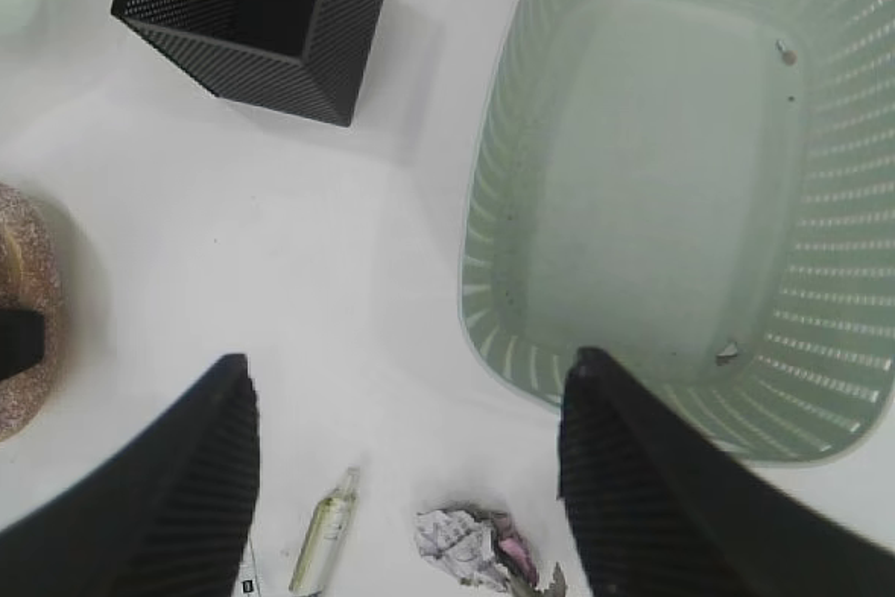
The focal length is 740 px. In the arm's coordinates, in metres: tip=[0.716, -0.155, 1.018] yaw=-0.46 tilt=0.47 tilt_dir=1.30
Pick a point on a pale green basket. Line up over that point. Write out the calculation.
Pale green basket: at (684, 190)
Spot straight below the gripper: (441, 284)
Gap right in the picture: about 0.112 m
Gap up in the picture: about 0.043 m
Picture right, in the arm's axes = (cos(yaw), sin(yaw)) = (cos(-0.46), sin(-0.46)) = (0.896, -0.444)
Picture up, in the arm's axes = (-sin(yaw), cos(yaw)) = (0.444, 0.896)
Move = gap right * picture right + gap up * picture up = 0.112 * (0.896, -0.444) + 0.043 * (0.444, 0.896) = (0.119, -0.011) m
Goal = tip + move = (0.716, -0.155) + (0.119, -0.011) = (0.835, -0.166) m
Distance to move = sqrt(0.119^2 + (-0.011)^2) = 0.120 m
Already lined up (within 0.02 m)? 0.120 >= 0.02, so no
